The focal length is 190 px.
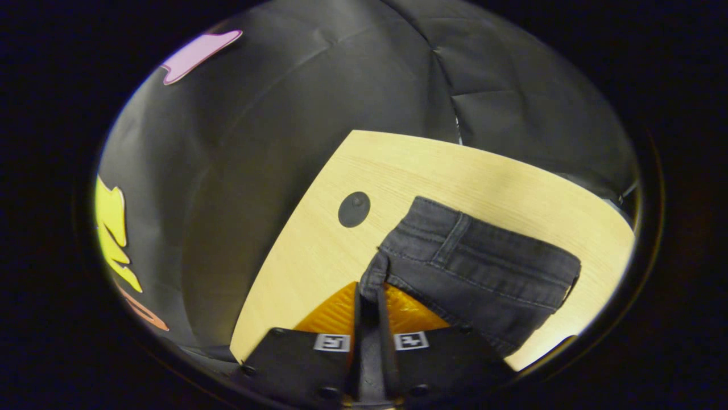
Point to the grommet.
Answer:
(354,209)

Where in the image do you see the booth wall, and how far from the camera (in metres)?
[284,114], 0.267 metres

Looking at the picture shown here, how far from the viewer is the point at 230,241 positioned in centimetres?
28.9

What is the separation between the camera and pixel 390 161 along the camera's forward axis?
247 mm

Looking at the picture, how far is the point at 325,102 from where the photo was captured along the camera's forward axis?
0.994ft

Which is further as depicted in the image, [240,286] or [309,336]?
[240,286]

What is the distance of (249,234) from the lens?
0.32 metres

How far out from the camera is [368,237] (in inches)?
8.35

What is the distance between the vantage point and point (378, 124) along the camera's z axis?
1.265 feet

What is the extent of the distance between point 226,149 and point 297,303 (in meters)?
0.30

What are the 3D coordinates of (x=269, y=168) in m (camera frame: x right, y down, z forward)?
(-0.178, -0.086, 0.298)

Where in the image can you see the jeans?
[483,267]

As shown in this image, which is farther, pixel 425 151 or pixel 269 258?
pixel 269 258

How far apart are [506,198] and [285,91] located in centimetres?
37.6

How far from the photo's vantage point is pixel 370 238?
21.0 cm

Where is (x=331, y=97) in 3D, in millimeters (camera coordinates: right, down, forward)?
(-68, -259, 304)

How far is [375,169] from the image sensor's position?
259 mm

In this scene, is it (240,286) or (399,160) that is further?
(240,286)

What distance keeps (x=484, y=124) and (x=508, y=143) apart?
5.68 inches

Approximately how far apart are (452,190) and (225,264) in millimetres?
438
